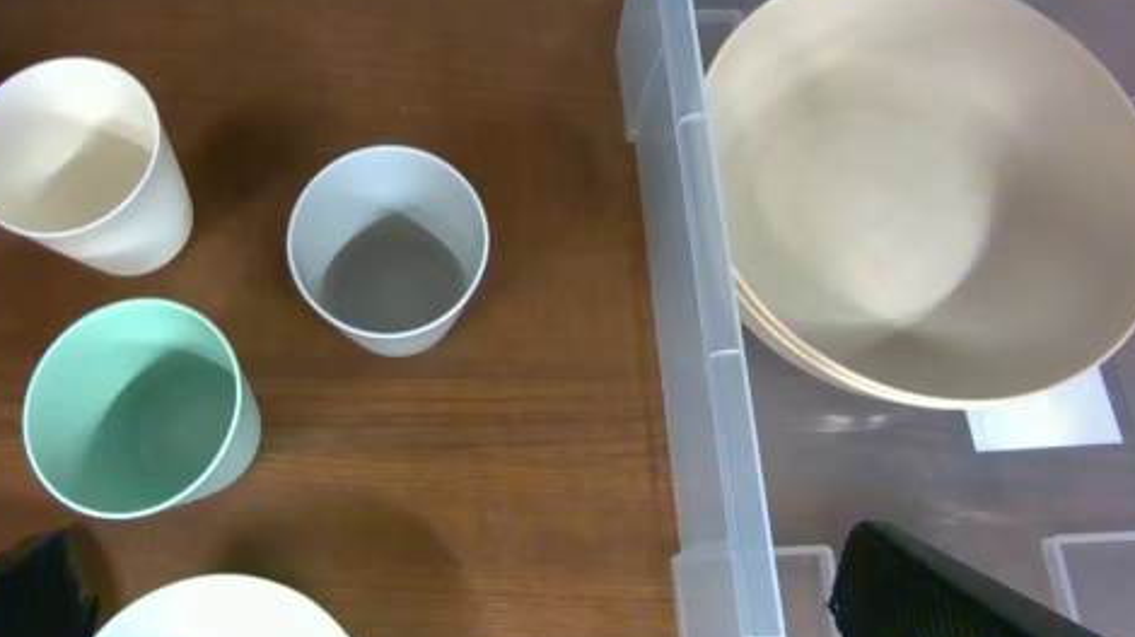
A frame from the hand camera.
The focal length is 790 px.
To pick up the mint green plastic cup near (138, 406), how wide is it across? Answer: Just about 0.095 meters.
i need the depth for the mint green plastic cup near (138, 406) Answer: It's about 0.346 meters away.
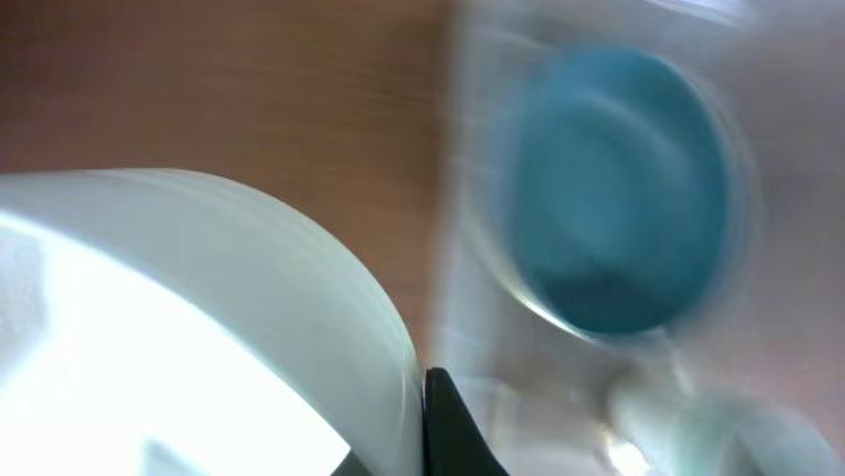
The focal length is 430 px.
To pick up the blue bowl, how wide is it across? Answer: Just about 0.159 meters.
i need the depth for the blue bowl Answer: It's about 0.337 meters away.
